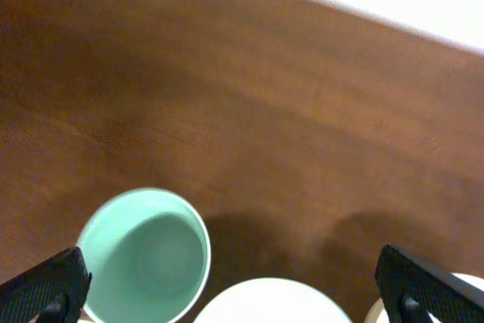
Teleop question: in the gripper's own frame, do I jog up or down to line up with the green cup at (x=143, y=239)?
In the end effector's frame, the vertical direction toward the green cup at (x=143, y=239) is down.
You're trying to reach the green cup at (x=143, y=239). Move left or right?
With the gripper as reference, the green cup at (x=143, y=239) sits to the left.
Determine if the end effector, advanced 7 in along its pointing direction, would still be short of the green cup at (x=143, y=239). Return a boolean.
False
